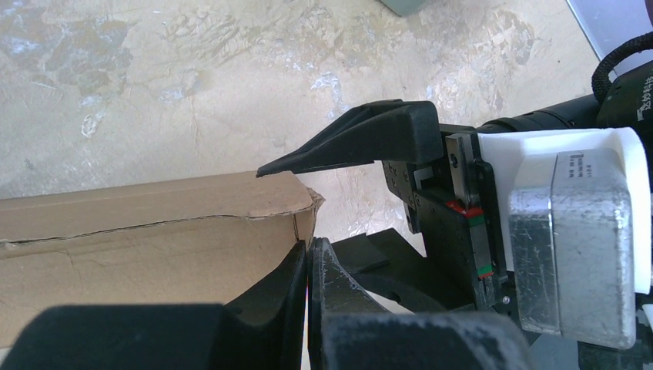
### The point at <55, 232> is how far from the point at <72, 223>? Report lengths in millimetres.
7 mm.

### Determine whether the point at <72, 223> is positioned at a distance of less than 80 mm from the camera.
No.

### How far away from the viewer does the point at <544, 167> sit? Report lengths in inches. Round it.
4 in.

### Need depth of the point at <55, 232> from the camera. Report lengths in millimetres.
146 mm.

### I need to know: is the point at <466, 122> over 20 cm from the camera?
Yes.

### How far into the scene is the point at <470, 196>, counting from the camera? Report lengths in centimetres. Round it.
13 cm.

